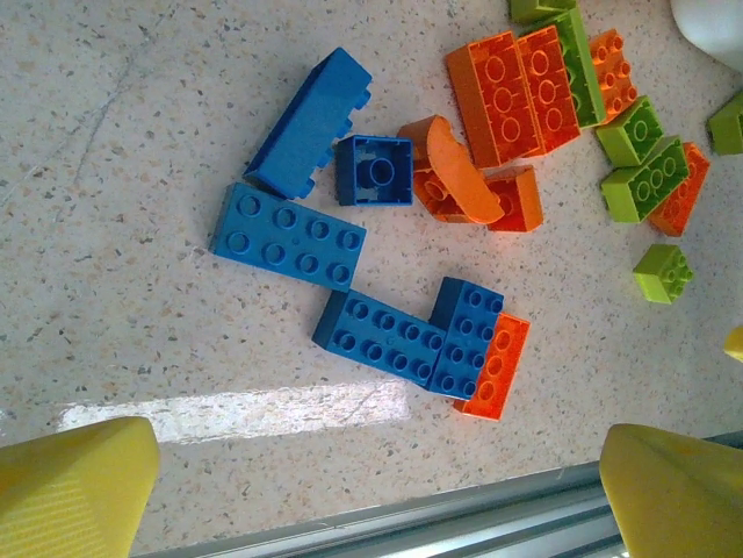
**the move from the small square blue brick at (x=373, y=165) to the long blue block at (x=362, y=330) in camera left/right, up/down, forward/back? (Unit: centimeters)**
Left: 0.5 cm, down: 7.9 cm, forward: 0.5 cm

**Is the small square blue brick at (x=373, y=165) under 7.9 cm across?**
Yes

**Is the long blue block at (x=362, y=330) more than 2 cm wide from edge to edge?**
Yes

